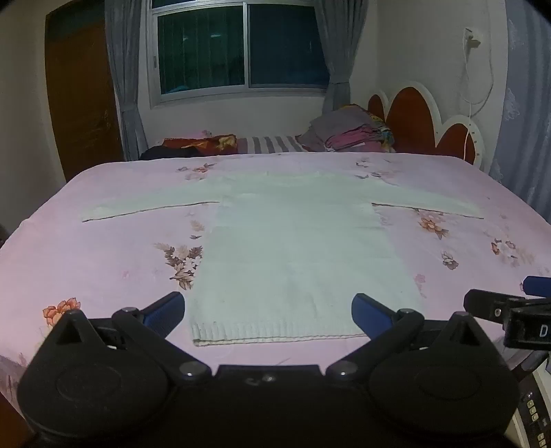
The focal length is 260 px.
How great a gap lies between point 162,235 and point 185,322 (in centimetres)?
24.4

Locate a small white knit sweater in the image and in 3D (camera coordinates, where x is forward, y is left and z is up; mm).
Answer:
[295, 248], at (481, -48, -29)

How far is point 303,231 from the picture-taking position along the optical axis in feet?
1.731

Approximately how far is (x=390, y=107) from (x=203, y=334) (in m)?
2.203

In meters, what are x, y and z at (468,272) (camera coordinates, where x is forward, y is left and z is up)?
(0.408, -0.410, -0.081)

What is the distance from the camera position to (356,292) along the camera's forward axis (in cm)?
38.8

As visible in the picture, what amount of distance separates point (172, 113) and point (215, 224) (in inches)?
80.76

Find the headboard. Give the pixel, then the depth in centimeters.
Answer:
[413, 120], 153.2 centimeters

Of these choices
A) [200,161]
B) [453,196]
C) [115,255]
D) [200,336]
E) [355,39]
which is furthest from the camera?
[355,39]

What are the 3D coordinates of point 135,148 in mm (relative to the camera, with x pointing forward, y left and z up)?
(2054, 1262, 787)

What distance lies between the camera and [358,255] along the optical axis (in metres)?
0.463

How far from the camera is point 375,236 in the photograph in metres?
0.512

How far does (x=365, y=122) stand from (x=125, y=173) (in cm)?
167.0

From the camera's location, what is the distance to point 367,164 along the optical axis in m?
0.884

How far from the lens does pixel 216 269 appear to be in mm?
432

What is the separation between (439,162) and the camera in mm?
950

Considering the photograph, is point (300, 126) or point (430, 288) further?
point (300, 126)

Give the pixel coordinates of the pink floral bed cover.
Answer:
(103, 248)

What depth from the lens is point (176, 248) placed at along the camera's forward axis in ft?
1.578

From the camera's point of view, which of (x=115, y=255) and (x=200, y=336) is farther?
(x=115, y=255)
